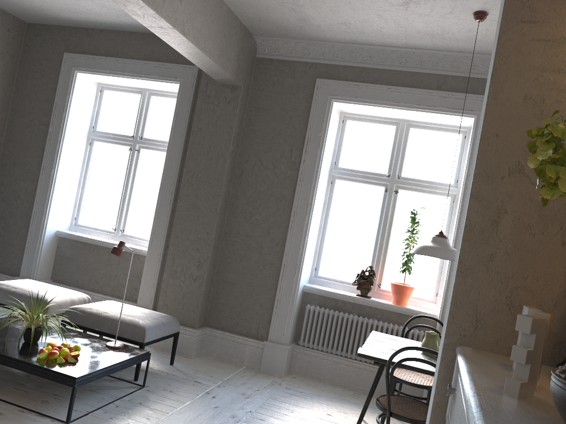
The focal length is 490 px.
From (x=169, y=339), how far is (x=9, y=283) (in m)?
1.56

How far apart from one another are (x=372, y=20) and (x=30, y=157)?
4.28m

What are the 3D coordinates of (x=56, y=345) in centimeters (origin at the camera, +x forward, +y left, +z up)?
(349, 177, -96)

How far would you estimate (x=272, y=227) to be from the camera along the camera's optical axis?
4944mm

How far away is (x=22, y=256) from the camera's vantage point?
5707 millimetres

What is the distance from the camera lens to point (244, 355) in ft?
16.1

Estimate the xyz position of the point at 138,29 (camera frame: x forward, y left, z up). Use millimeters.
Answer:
(5432, 1838, 2027)

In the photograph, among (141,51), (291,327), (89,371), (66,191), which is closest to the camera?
(89,371)

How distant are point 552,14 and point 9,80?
6291 millimetres

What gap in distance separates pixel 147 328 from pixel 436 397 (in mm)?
3296

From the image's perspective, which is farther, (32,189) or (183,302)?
(32,189)

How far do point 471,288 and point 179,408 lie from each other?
3055mm

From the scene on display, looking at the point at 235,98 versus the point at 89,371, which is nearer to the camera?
the point at 89,371

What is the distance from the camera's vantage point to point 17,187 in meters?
5.80

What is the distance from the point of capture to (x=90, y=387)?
3.71 meters

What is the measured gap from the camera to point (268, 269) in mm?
4926

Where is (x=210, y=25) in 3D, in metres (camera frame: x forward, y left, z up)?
(4.12, 0.79, 1.57)

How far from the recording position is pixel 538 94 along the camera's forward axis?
1.23 meters

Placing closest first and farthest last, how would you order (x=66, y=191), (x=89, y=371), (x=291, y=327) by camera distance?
1. (x=89, y=371)
2. (x=291, y=327)
3. (x=66, y=191)

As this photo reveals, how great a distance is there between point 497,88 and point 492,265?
453 millimetres

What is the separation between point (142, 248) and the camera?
5531 mm

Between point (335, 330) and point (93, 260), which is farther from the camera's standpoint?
point (93, 260)

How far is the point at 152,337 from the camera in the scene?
4.11 meters
